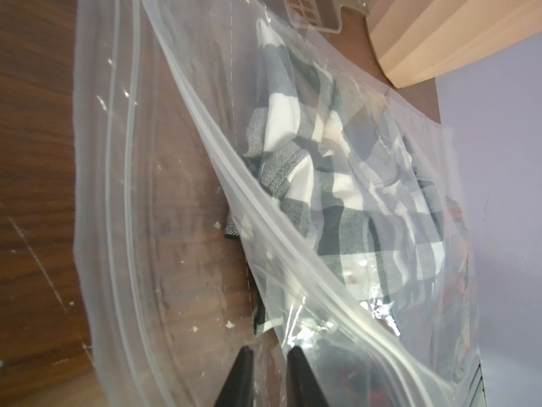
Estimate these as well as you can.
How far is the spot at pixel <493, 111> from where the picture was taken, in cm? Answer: 51.7 cm.
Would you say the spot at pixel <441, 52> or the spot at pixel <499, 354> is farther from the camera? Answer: The spot at pixel <499, 354>.
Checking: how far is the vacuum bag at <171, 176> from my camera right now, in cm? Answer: 14.0 cm.
